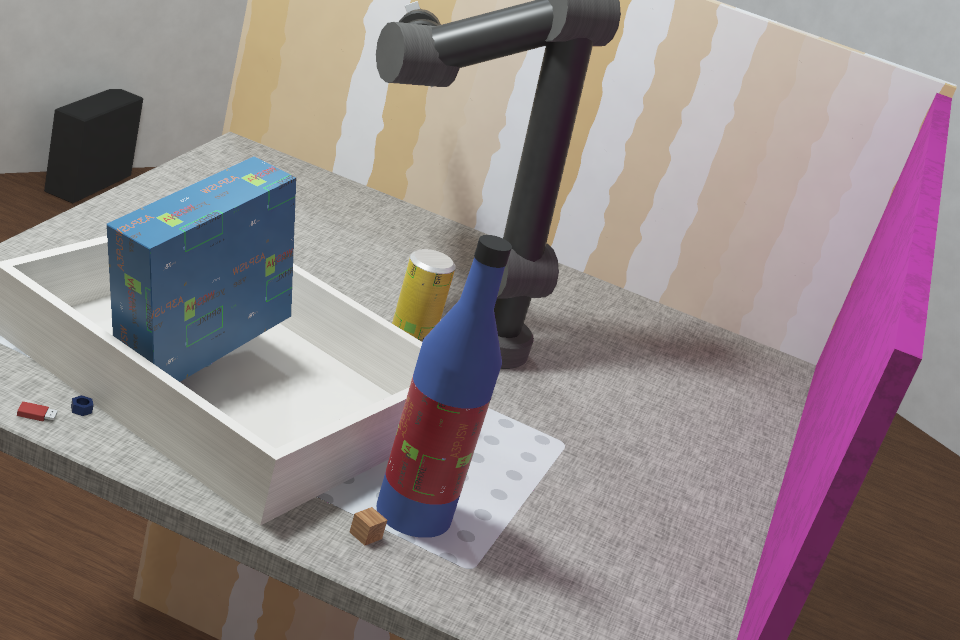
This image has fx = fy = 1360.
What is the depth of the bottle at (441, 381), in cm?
122.7
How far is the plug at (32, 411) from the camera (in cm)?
121.7
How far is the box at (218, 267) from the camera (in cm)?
142.2
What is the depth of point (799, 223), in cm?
182.4
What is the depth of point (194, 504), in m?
1.259
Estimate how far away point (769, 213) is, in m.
1.833
